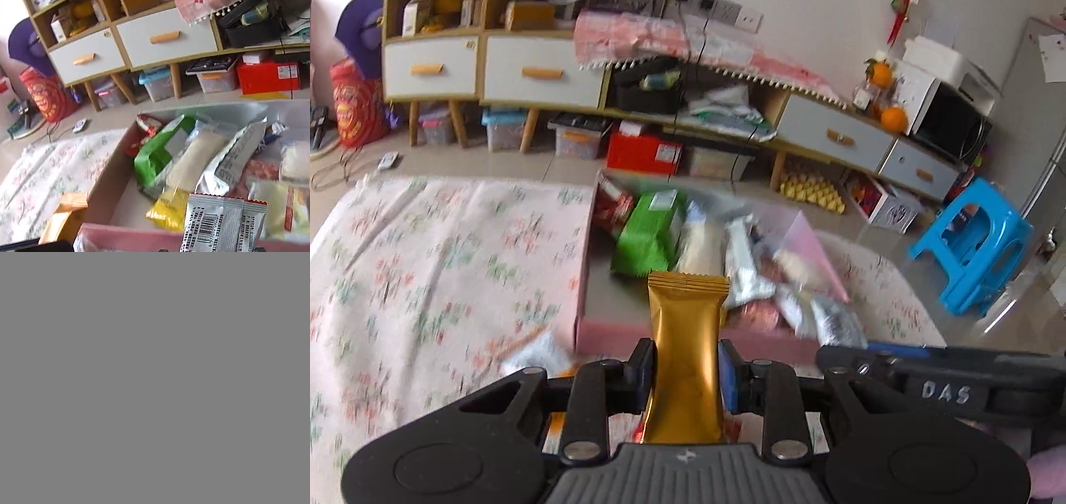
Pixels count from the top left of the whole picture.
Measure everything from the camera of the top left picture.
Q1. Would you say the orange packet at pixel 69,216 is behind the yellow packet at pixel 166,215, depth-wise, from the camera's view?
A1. no

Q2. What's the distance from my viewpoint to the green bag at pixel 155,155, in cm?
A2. 31.4cm

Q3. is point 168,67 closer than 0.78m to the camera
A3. no

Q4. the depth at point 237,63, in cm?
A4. 105.6cm

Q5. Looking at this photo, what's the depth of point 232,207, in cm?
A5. 14.6cm

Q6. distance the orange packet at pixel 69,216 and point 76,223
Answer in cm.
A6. 0.7cm

